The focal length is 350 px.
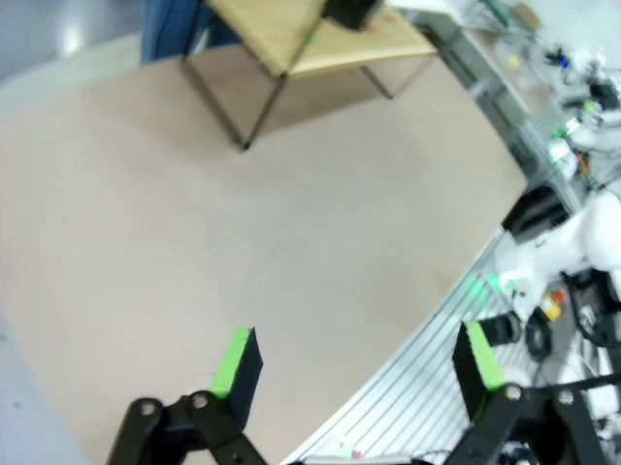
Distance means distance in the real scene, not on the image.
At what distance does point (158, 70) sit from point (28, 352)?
1.237ft

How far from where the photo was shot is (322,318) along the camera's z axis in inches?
17.53

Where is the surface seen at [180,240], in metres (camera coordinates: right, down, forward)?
(-0.145, 0.004, 0.371)

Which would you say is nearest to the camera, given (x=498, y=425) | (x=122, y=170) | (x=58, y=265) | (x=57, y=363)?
(x=498, y=425)

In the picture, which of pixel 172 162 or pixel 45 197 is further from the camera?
pixel 172 162

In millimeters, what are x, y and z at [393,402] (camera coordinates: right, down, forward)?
(165, 336, 649)

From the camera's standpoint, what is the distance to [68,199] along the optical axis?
0.309 meters

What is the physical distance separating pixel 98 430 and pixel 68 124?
333 mm

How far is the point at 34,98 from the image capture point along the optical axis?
0.300 m

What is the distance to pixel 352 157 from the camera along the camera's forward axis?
0.561 metres

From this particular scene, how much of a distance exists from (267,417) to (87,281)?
0.246 metres

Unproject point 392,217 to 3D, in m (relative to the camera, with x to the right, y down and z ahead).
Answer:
(0.134, -0.033, 0.573)

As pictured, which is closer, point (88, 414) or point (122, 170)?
point (88, 414)

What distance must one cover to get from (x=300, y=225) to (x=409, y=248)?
8.46 inches

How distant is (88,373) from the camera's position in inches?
10.92

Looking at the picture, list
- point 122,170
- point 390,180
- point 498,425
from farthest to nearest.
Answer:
1. point 390,180
2. point 122,170
3. point 498,425

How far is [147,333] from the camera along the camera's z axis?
1.059 feet

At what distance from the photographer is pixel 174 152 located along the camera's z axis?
0.393m

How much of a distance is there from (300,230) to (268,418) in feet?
0.794

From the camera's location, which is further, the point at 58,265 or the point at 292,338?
the point at 292,338

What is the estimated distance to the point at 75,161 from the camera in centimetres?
32.1

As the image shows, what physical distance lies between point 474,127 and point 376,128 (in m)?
0.450

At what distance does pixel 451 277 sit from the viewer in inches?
24.52
